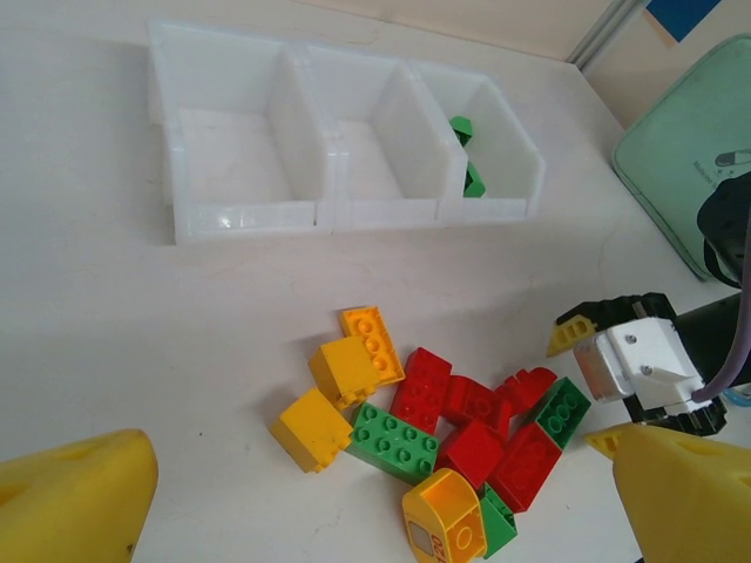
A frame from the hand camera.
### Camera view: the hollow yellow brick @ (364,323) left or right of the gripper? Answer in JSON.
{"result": "left"}

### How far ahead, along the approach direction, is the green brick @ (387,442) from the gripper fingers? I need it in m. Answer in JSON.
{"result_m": 0.164}

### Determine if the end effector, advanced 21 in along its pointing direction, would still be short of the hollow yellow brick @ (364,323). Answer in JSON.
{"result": false}

